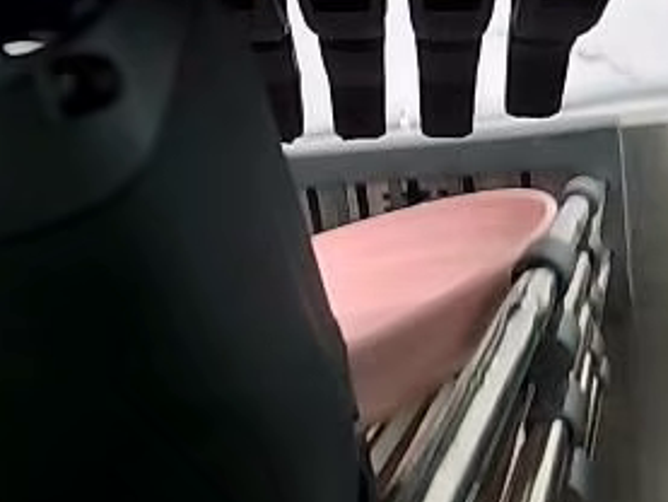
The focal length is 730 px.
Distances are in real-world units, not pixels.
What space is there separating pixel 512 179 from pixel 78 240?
286 mm

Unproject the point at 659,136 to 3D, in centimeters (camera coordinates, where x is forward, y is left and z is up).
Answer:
(30.0, -14.0, 4.9)

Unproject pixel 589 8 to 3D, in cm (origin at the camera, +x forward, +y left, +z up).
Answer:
(11.3, -4.1, 3.9)

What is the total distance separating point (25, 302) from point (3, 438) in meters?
0.01

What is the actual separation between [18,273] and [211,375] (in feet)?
0.05

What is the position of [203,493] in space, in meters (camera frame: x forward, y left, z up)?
(0.065, 0.011, -0.020)

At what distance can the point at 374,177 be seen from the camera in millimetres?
350

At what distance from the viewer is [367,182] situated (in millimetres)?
352

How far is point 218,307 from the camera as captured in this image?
0.197 feet

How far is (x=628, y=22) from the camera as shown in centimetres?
42.5

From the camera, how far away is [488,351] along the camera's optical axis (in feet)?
0.37

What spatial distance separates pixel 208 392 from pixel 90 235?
16 millimetres

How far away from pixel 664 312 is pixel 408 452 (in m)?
0.26

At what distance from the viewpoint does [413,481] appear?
0.274ft

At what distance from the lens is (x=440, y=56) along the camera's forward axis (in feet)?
0.47

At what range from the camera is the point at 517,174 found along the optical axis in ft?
1.05

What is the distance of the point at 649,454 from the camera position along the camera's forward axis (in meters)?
0.33

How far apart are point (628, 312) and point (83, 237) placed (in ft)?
1.01
